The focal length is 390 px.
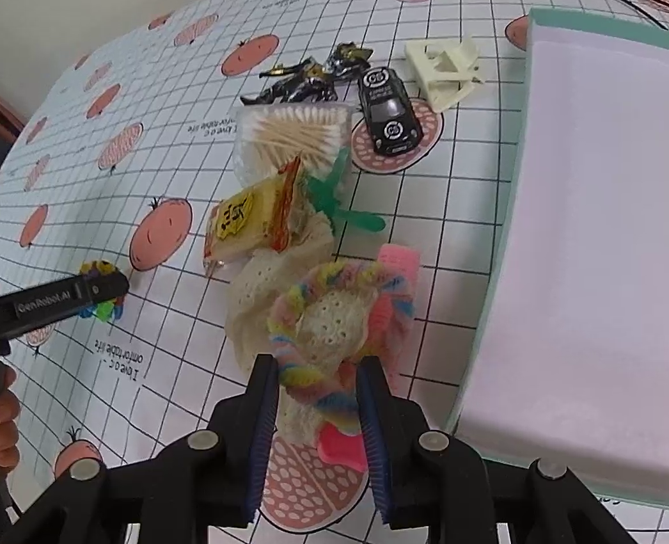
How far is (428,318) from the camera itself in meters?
0.193

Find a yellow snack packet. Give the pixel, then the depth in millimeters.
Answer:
(252, 214), 192 millimeters

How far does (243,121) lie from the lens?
24.7cm

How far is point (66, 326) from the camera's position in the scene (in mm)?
297

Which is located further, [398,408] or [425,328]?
[425,328]

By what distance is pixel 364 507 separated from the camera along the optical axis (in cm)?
16.5

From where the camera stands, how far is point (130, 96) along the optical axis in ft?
1.433

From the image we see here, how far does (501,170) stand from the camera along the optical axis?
8.23 inches

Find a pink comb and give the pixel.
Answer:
[395, 260]

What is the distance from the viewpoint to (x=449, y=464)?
0.069 meters

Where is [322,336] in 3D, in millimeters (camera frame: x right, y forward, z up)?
(-5, 148, -24)

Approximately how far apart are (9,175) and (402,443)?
0.838m

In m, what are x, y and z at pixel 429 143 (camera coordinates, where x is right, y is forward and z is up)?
(0.061, 0.234, 0.080)

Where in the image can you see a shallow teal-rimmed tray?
(625, 32)

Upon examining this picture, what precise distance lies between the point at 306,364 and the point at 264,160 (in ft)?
0.480

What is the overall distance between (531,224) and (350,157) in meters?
0.121

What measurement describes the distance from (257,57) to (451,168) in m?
0.248

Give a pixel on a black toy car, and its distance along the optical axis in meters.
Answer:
(388, 109), 0.226 meters

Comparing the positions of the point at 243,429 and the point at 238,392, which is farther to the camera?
the point at 238,392

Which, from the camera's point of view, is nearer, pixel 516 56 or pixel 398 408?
pixel 398 408

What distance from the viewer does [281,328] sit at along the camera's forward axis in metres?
0.150

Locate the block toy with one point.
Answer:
(101, 308)
